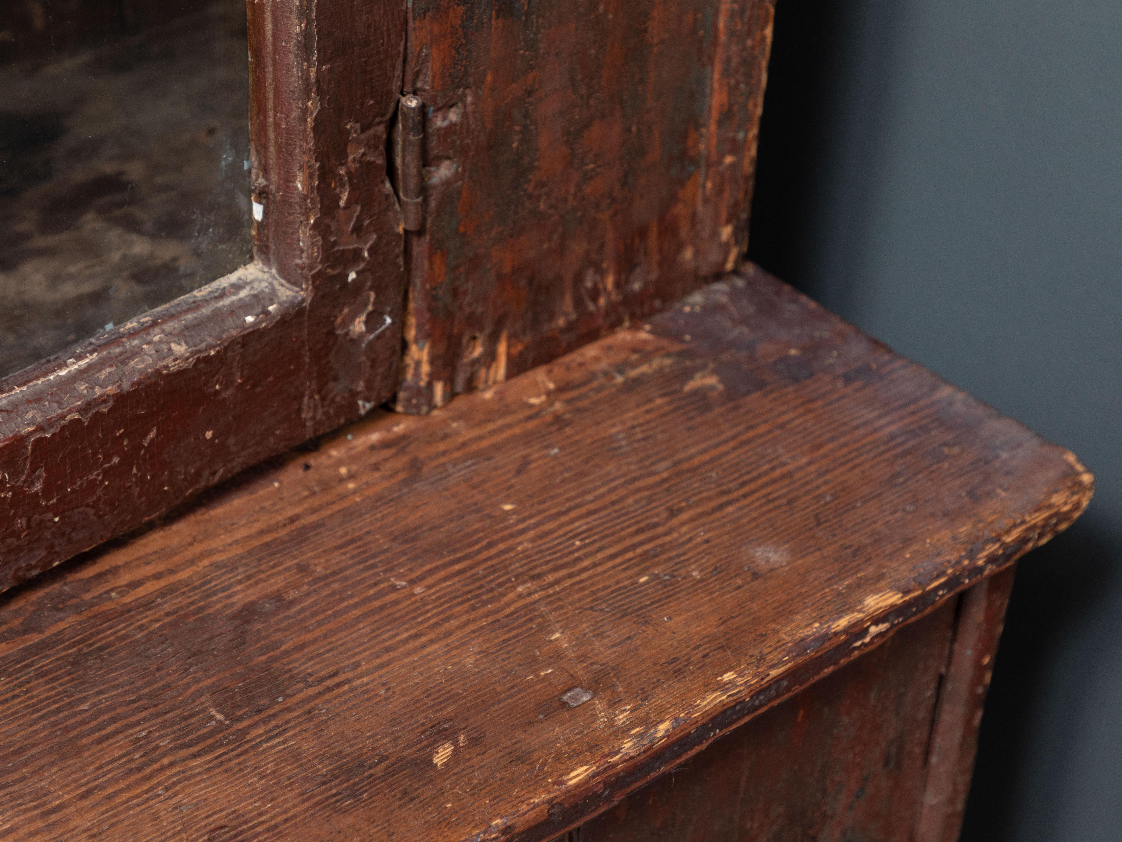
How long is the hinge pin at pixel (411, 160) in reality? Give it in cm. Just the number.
4.8

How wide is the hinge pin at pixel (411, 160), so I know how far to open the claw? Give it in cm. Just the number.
0.8

